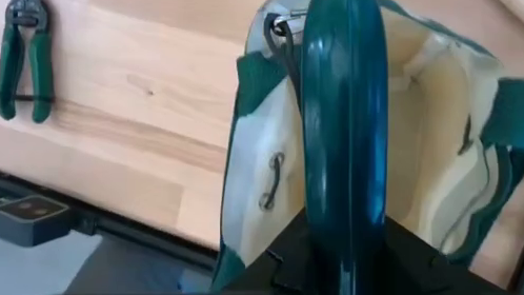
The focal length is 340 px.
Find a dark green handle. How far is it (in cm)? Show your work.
Pixel: (40, 44)
Edge pixels: (39, 33), (44, 120)
Apparent size = √((44 − 39)² + (120 − 33)²) = 87 px
True size ≈ 8.3 cm
Distance from the camera = focal length × true size / apparent size = 340 × 8.3 / 87 = 32.4 cm
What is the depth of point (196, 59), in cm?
31.0
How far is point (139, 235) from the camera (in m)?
0.339
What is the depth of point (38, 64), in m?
0.327
